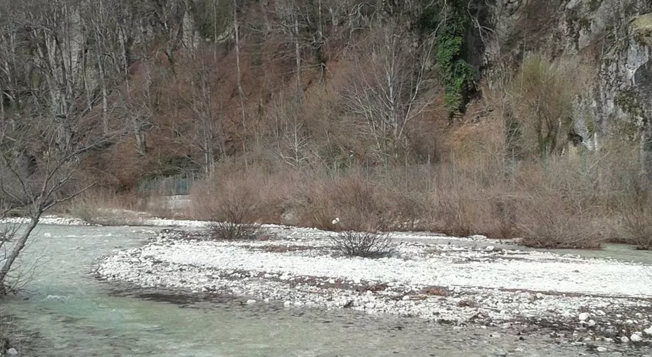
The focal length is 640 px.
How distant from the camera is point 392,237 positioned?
21.9 meters

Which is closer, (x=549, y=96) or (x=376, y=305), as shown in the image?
(x=376, y=305)

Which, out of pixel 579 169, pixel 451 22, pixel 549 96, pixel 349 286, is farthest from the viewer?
pixel 451 22

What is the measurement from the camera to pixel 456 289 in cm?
1159

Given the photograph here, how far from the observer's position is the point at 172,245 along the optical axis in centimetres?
2064

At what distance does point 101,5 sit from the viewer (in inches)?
2165

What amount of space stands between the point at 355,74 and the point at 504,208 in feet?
55.8

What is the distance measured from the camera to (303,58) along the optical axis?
1869 inches

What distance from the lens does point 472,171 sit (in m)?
26.3

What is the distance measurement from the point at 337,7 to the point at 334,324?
40.0 metres

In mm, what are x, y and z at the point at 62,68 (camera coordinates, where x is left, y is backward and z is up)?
(23182, -57076, 9710)

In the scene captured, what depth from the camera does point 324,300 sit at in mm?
11227

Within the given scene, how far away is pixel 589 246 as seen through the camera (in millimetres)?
18764

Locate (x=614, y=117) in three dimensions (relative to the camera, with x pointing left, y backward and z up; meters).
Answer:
(-12.99, -28.50, 2.76)

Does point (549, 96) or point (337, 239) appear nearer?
point (337, 239)

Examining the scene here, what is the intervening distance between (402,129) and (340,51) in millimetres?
12311

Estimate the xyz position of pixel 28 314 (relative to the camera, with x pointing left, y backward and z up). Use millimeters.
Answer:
(4721, -10386, -2164)

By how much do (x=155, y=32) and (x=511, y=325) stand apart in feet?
177

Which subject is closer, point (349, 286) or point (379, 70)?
point (349, 286)

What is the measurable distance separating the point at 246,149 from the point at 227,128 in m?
4.49

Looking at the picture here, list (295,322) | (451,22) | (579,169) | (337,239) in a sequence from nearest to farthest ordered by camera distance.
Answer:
(295,322) < (337,239) < (579,169) < (451,22)

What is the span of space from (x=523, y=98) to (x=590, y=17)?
6.93 meters

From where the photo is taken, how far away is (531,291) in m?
11.1
